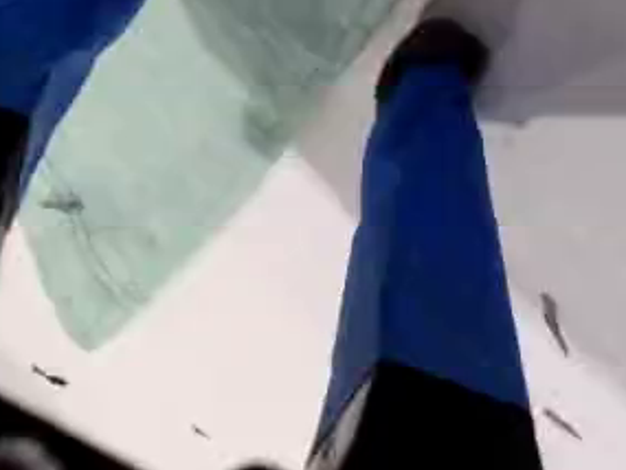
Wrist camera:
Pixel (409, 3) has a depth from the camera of 0.167 metres.
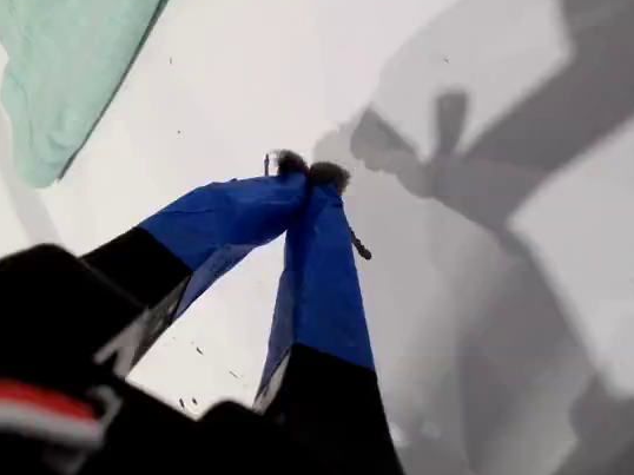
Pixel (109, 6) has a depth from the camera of 0.260 metres.
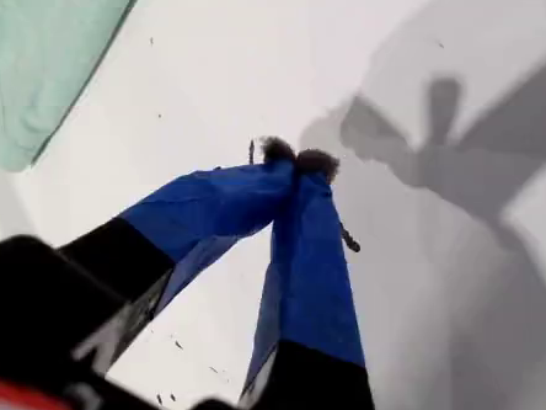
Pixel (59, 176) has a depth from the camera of 0.318 metres.
